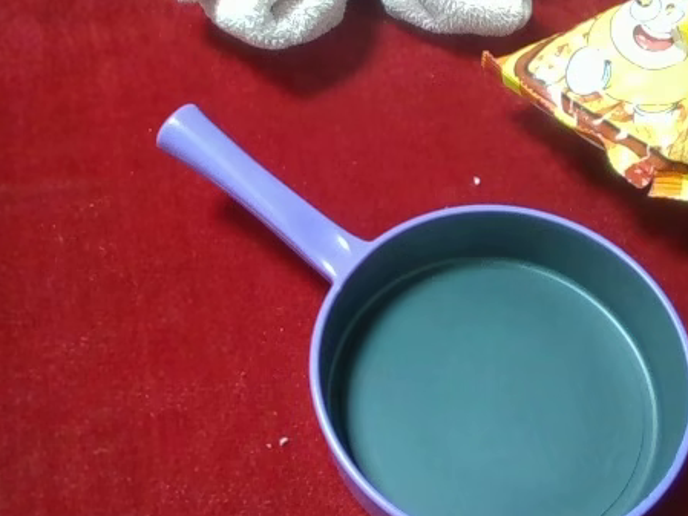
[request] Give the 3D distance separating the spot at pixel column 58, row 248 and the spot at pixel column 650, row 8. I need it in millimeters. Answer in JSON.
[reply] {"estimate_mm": 289}
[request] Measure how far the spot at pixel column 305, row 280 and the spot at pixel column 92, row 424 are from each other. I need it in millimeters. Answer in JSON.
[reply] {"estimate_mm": 109}
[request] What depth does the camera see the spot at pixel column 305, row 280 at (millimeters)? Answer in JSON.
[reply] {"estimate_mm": 417}
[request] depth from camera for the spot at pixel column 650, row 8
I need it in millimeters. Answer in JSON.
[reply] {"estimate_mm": 420}
